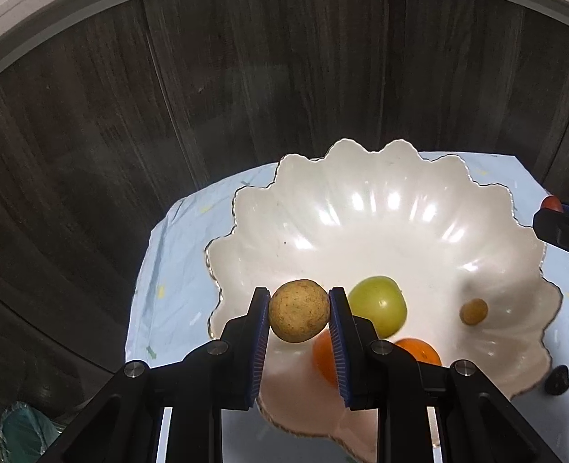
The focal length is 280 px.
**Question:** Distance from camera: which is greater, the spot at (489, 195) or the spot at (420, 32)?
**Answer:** spot at (420, 32)

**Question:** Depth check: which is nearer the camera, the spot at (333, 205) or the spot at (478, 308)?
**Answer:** spot at (478, 308)

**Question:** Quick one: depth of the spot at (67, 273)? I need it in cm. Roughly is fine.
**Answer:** 32

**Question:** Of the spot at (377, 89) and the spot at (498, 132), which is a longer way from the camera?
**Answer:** spot at (377, 89)

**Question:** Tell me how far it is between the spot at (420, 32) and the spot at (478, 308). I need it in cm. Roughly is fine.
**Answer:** 48

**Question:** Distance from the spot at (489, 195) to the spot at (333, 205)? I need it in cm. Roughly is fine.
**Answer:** 16

